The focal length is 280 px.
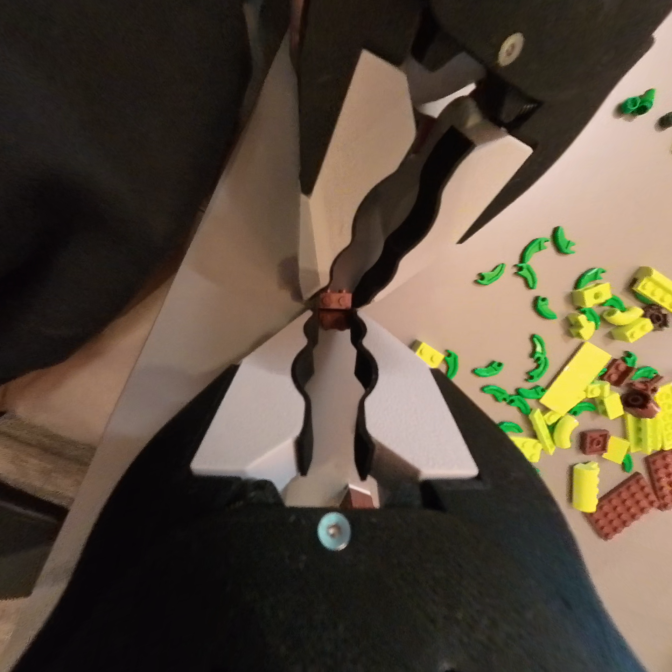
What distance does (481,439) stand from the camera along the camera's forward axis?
0.070 m

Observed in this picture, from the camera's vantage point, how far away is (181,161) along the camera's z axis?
0.411 ft

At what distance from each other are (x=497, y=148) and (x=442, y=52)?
0.036 meters

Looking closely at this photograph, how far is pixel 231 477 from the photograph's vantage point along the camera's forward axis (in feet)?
0.205

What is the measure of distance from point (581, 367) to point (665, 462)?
0.106m

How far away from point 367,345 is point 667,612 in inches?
14.27

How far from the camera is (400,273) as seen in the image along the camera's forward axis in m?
0.130

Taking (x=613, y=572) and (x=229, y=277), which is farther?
(x=613, y=572)

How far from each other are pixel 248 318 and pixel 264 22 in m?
0.150

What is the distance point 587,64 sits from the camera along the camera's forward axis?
0.251 feet

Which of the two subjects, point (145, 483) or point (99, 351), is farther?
point (99, 351)

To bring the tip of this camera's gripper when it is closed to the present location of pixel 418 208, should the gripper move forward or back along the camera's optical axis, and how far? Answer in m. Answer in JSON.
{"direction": "back", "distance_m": 0.036}

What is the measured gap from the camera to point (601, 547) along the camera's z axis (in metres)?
0.213

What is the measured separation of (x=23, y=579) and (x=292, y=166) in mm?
329

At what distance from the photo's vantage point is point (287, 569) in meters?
0.045

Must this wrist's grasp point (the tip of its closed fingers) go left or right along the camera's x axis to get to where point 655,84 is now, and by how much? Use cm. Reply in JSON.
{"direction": "right", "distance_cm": 18.0}

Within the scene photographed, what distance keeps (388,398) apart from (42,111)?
0.146 m

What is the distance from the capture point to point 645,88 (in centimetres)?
15.9

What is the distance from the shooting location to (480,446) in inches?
2.71

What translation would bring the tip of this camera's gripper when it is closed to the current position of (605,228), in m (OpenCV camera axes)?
(0.164, -0.051, 0.018)

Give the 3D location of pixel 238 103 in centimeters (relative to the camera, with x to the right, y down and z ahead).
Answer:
(-4.7, -11.3, 13.6)

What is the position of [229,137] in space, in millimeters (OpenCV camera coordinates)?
(-54, -100, 142)

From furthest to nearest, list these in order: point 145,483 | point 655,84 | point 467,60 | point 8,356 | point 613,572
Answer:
point 613,572
point 655,84
point 8,356
point 467,60
point 145,483

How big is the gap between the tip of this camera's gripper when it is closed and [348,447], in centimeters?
9.1

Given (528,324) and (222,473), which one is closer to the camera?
(222,473)

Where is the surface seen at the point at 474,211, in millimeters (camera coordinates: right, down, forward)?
(55, -49, 112)

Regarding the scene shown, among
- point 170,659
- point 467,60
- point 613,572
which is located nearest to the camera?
point 170,659
